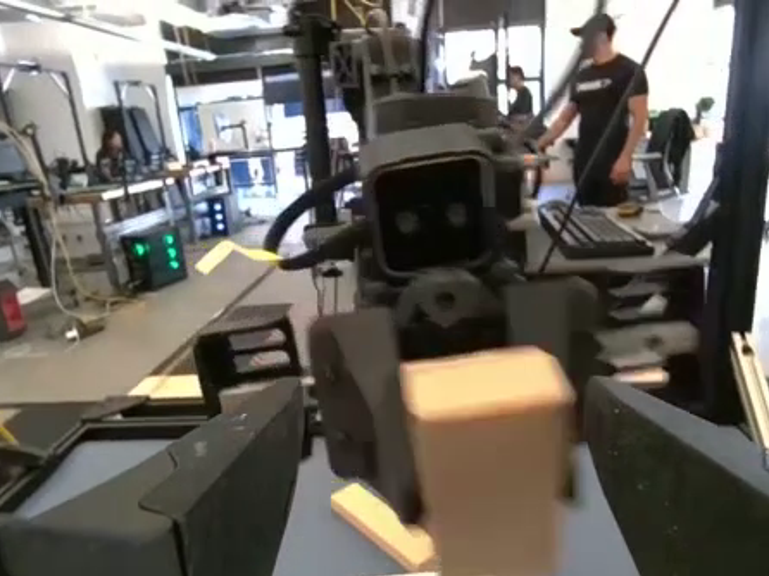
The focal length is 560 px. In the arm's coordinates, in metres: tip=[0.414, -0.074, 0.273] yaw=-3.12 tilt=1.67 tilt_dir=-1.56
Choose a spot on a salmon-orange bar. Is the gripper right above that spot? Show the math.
Salmon-orange bar: pixel (487, 397)
Going straight down, the gripper lands at: (442, 413)
Error right in the picture ≈ 0.009 m
Error up in the picture ≈ -0.003 m
Picture right, in the arm's axes = (cos(yaw), sin(yaw)) = (cos(-3.12), sin(-3.12)) = (-1.000, -0.022)
Picture up, in the arm's axes = (-sin(yaw), cos(yaw)) = (0.022, -1.000)
Move = error right · picture right + error up · picture up = 0.009 · (-1.000, -0.022) + (-0.003) · (0.022, -1.000) = (-0.009, 0.003) m
Goal = tip + move = (0.414, -0.074) + (-0.009, 0.003) = (0.405, -0.071) m
Length of the move = √((-0.009)² + 0.003²) = 0.009 m
Lined up (within 0.02 m)? 0.009 < 0.02, so yes
